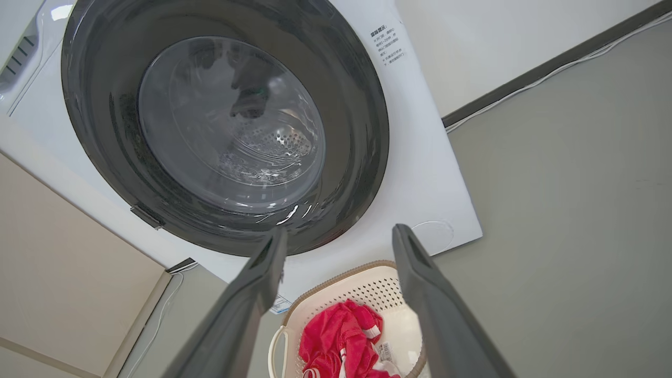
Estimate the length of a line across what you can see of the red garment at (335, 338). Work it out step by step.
Physical span ≈ 15.5 cm
Edge pixels: (301, 338), (379, 338)
Span in the image = 379 - 301 = 78 px
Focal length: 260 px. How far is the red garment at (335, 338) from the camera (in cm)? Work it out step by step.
Distance = focal length · physical span / span in the image = 260 · 15.5 / 78 = 51.7 cm
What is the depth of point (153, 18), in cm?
30.0
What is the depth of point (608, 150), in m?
0.52
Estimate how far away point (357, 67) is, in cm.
31.6
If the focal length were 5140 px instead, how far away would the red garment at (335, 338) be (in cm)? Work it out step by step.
Distance = focal length · physical span / span in the image = 5140 · 15.5 / 78 = 1021.4 cm
